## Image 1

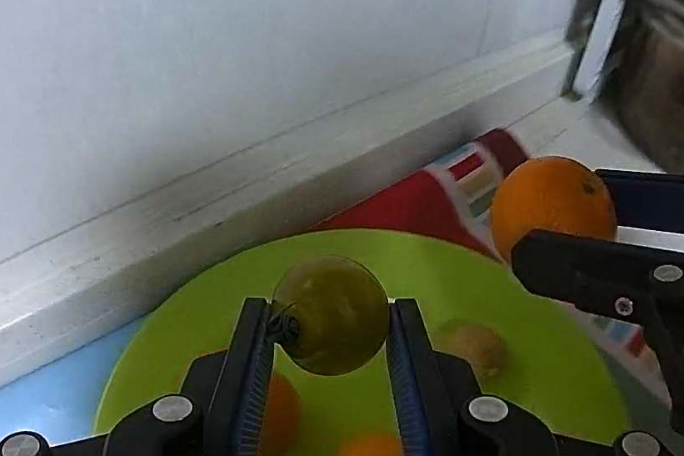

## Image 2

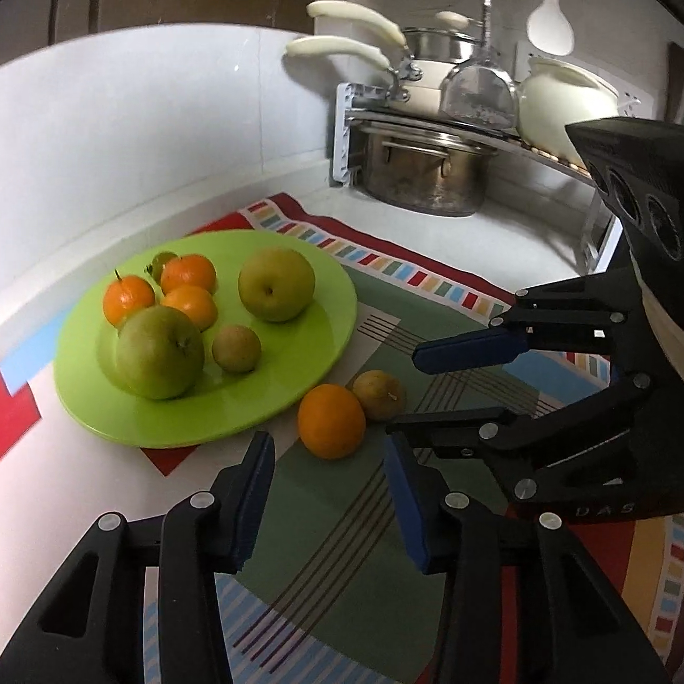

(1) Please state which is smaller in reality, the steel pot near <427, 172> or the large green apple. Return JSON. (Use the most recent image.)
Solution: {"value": "large green apple"}
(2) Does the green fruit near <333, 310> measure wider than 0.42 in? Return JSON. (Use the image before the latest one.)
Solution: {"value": true}
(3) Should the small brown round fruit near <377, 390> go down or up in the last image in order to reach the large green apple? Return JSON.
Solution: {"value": "up"}
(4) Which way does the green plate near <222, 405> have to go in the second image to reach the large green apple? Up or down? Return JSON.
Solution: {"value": "up"}
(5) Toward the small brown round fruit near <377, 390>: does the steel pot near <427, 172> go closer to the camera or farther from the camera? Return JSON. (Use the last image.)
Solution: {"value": "closer"}
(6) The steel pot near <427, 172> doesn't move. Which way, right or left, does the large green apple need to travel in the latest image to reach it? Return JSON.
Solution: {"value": "right"}
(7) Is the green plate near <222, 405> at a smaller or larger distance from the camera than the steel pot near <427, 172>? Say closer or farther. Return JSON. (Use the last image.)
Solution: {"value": "closer"}
